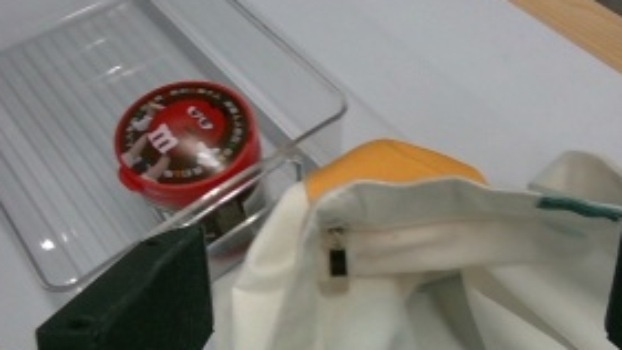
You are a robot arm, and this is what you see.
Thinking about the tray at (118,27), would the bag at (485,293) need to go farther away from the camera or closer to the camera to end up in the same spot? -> Farther
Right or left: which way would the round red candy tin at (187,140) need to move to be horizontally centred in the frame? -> Right
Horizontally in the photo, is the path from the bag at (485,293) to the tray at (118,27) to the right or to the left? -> Left
